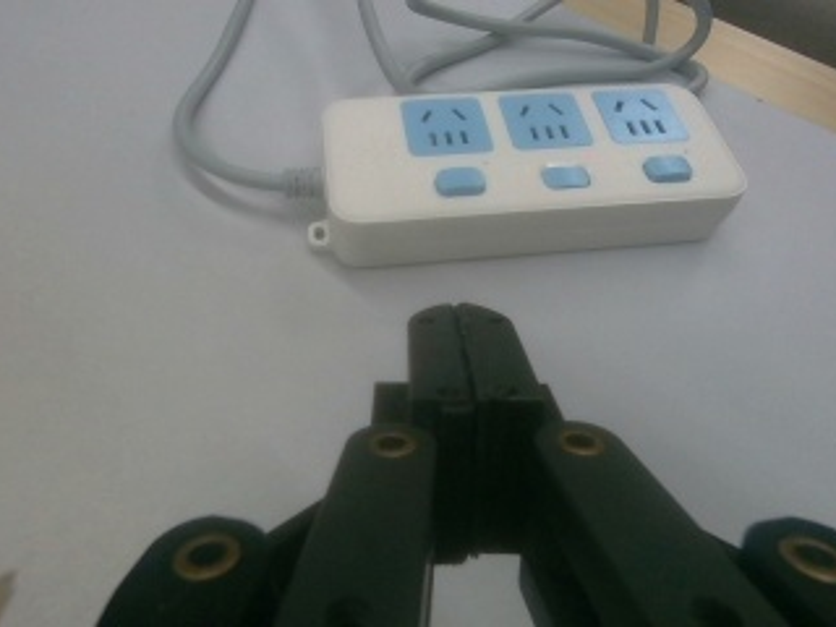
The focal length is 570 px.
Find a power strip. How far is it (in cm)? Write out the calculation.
Pixel: (508, 173)
Edges: (327, 184), (734, 163)
Size in the image = sqrt((734 - 327)^2 + (184 - 163)^2) = 408 px
True size ≈ 16.3 cm
Depth = focal length * true size / size in the image = 570 * 16.3 / 408 = 22.8 cm
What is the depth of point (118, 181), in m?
0.250
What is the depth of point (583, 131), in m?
0.234
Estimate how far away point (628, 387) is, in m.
0.206
